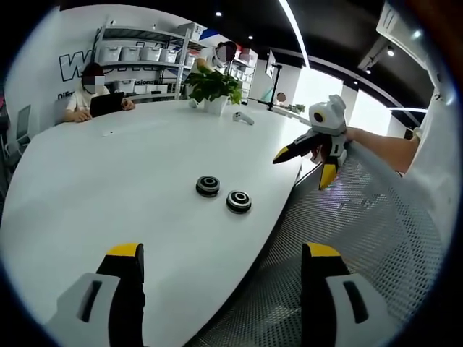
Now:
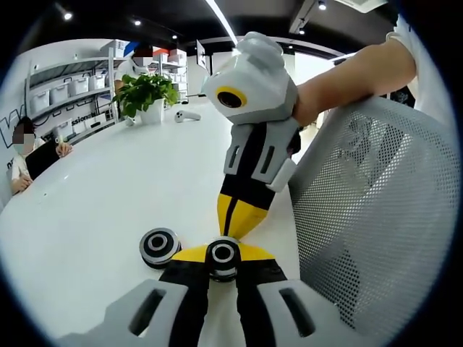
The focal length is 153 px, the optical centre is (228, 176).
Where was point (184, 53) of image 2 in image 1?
[256, 55]
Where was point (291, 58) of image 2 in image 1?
[353, 94]
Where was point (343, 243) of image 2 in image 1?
[305, 225]
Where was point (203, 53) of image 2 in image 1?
[273, 64]
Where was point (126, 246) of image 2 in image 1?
[185, 180]
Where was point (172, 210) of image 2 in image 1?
[218, 173]
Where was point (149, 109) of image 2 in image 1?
[214, 101]
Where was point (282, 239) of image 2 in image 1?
[272, 210]
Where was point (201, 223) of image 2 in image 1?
[233, 185]
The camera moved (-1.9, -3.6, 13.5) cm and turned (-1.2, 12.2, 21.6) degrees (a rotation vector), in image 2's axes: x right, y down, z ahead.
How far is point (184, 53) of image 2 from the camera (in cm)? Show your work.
In image 1: (256, 55)
Lens distortion: too large to triangulate
Depth by eye ≈ 370.7 cm
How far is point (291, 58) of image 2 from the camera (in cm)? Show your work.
In image 1: (353, 94)
Lens distortion: too large to triangulate
Depth by eye ≈ 396.8 cm
